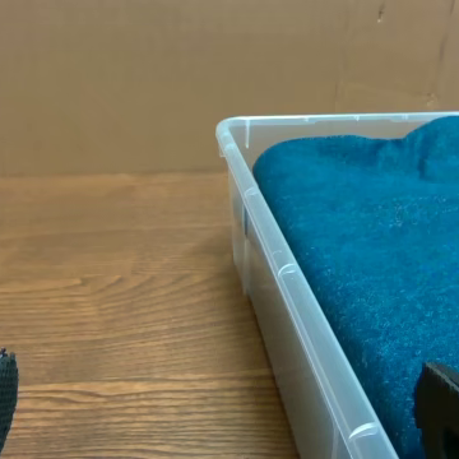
Looking at the image, is the blue denim cloth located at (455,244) situated on the gripper's left or right?
Answer: Should be right.
How much more must the gripper move forward for its fingers to be level with the blue denim cloth?
Answer: That'd be 0.122 m.
